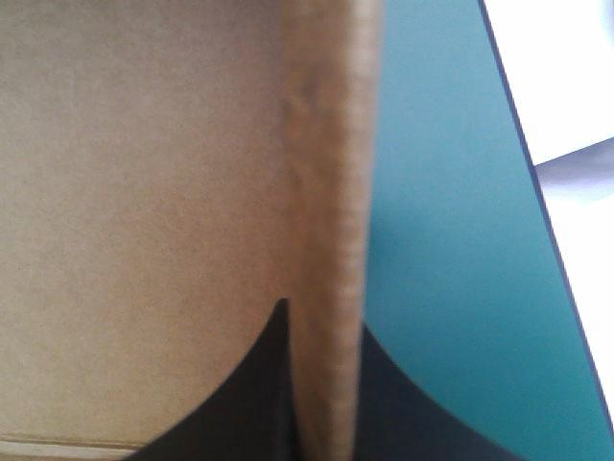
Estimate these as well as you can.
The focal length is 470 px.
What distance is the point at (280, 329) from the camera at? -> 10.0 centimeters
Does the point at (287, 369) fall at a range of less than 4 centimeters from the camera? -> no
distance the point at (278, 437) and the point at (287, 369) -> 2.1 centimeters
